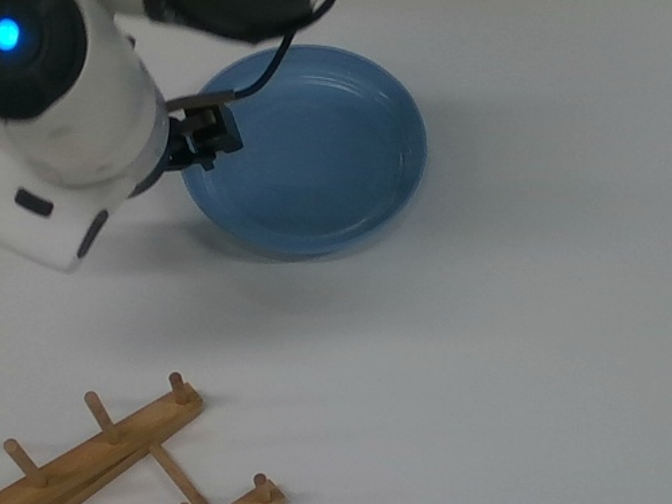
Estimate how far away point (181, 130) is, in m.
0.776
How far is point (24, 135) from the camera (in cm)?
54.9
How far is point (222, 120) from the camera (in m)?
0.797
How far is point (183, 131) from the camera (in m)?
0.776
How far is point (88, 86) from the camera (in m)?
0.538
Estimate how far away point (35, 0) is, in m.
0.524
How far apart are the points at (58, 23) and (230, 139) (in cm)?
27.7
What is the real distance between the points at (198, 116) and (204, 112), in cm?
0.4
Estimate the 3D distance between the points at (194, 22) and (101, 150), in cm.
8.1
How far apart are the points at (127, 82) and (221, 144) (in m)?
0.235
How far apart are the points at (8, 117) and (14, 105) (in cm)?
0.8
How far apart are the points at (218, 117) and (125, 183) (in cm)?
13.0
